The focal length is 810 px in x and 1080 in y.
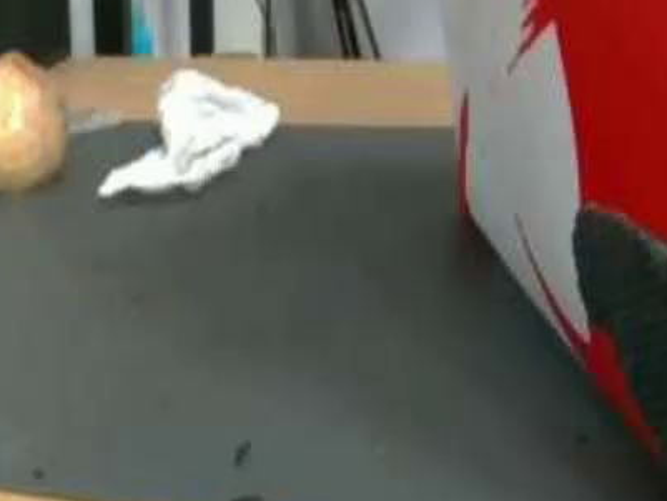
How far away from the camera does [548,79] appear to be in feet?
0.86

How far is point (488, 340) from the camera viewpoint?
1.174 ft

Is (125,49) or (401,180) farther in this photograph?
(125,49)

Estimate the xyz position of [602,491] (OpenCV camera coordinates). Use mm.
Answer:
(83, 57, 278)

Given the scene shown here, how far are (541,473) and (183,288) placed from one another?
176mm

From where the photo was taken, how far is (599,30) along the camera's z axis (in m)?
0.24

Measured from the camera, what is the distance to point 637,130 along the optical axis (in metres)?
0.23

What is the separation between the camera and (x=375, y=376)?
328 millimetres

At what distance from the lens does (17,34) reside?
0.77 m

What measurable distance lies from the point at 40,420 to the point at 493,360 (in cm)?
18.0

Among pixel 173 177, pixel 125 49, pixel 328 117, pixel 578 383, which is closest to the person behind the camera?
pixel 578 383

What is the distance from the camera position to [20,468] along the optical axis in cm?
26.5

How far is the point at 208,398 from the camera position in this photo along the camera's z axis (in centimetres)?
30.9

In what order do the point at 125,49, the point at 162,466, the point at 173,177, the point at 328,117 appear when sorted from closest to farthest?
1. the point at 162,466
2. the point at 173,177
3. the point at 328,117
4. the point at 125,49

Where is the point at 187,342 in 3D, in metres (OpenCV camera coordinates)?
(-0.064, 0.029, 0.345)

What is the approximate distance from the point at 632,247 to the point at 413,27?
309.2 centimetres

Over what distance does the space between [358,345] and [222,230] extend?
0.411 feet

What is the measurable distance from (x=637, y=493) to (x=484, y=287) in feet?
0.43

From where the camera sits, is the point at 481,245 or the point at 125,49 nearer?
the point at 481,245

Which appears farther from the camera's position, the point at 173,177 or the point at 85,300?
the point at 173,177

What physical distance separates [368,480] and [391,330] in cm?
9.2

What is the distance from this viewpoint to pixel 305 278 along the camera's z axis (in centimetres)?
40.2

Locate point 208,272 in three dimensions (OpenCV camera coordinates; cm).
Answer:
(-6.4, 0.8, 40.5)
